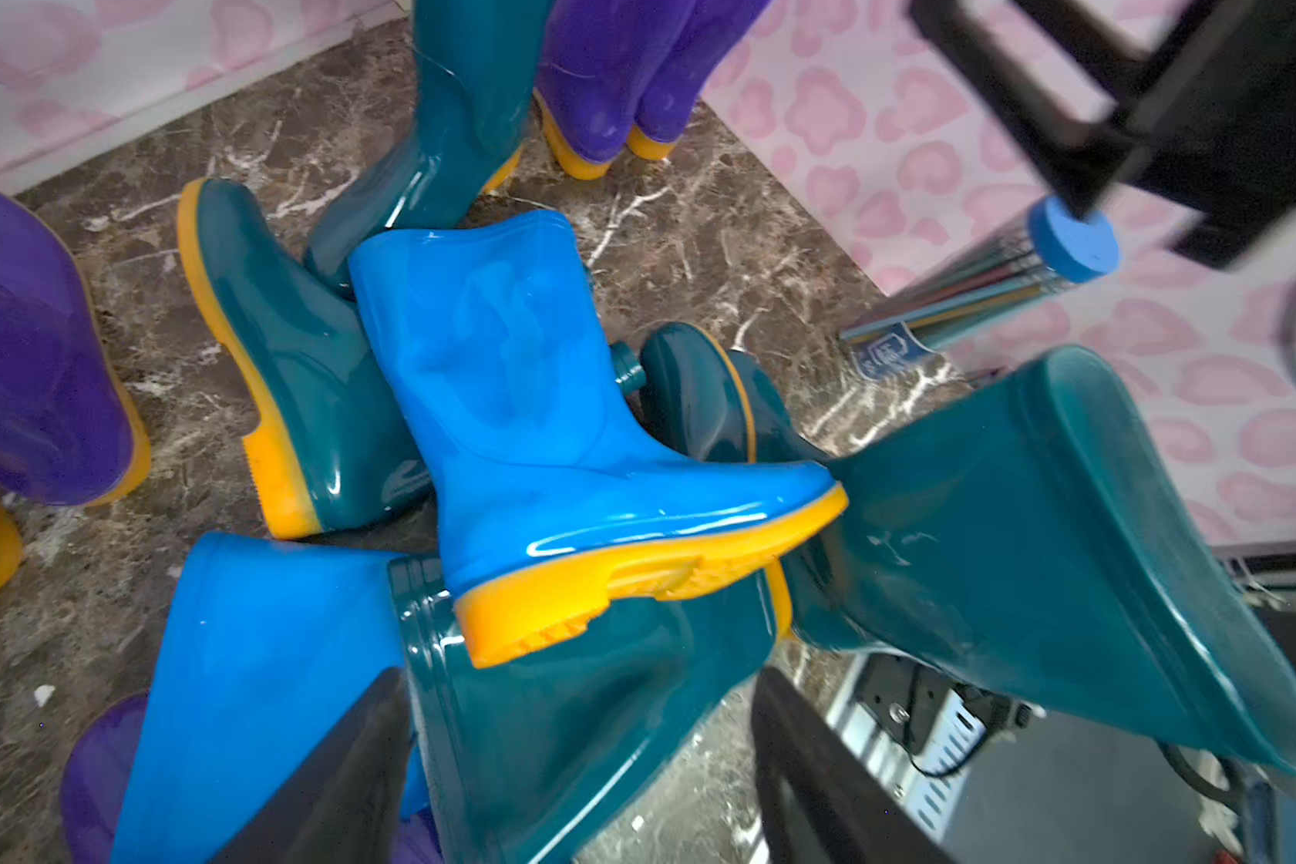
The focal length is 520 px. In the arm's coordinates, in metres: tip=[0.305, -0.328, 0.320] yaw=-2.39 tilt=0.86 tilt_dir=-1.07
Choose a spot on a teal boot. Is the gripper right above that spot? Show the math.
Teal boot: pixel (1014, 557)
Spot straight below the gripper: (481, 640)
Offset right in the image: about 0.234 m
Offset up in the image: about 0.032 m
Image right, in the arm's axes = (cos(yaw), sin(yaw)) = (cos(-2.39), sin(-2.39)) = (-0.731, -0.683)
Image up, in the arm's axes = (-sin(yaw), cos(yaw)) = (0.683, -0.731)
Move = offset right * image right + offset up * image up = 0.234 * (-0.731, -0.683) + 0.032 * (0.683, -0.731) = (-0.149, -0.183) m
Target = tip + move = (0.305, -0.328) + (-0.149, -0.183) = (0.156, -0.511) m
Distance to move = sqrt((-0.149)^2 + (-0.183)^2) = 0.236 m
Lined up (within 0.02 m)? 0.236 >= 0.02, so no
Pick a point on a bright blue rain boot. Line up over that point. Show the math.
Bright blue rain boot: pixel (582, 519)
Spot straight below the gripper: (481, 640)
Offset right in the image: about 0.045 m
Offset up in the image: about 0.051 m
Image right, in the arm's axes = (cos(yaw), sin(yaw)) = (cos(-2.39), sin(-2.39)) = (-0.731, -0.683)
Image up, in the arm's axes = (-sin(yaw), cos(yaw)) = (0.683, -0.731)
Move = offset right * image right + offset up * image up = 0.045 * (-0.731, -0.683) + 0.051 * (0.683, -0.731) = (0.002, -0.068) m
Target = tip + move = (0.305, -0.328) + (0.002, -0.068) = (0.307, -0.396) m
Distance to move = sqrt(0.002^2 + (-0.068)^2) = 0.068 m
Lined up before the move (within 0.02 m)? 0.068 >= 0.02, so no
